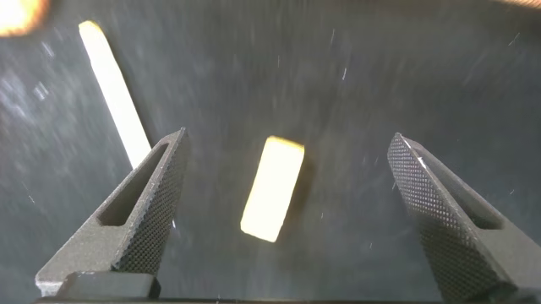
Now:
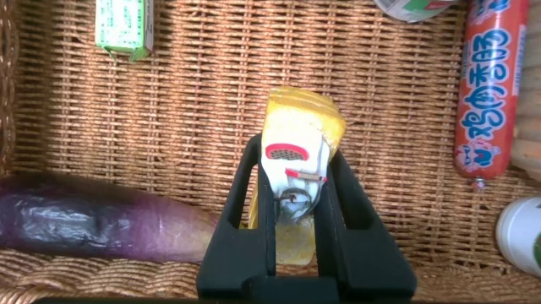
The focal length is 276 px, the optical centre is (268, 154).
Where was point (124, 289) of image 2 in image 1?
out of view
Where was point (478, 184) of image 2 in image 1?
out of view
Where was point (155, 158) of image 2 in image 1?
out of view
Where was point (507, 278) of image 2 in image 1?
out of view
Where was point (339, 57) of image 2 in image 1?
out of view
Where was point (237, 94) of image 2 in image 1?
out of view
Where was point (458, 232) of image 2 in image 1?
out of view
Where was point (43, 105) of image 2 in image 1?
out of view
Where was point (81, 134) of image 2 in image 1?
out of view
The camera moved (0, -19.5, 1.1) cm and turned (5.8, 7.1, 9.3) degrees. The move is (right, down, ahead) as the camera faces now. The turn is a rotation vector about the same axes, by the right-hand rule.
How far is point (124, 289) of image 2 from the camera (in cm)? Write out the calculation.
Match in image 1: out of view, so can't triangulate
Depth by eye ≈ 13.3 cm
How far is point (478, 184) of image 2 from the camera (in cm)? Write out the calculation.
Match in image 1: out of view, so can't triangulate
Depth by eye ≈ 17.2 cm
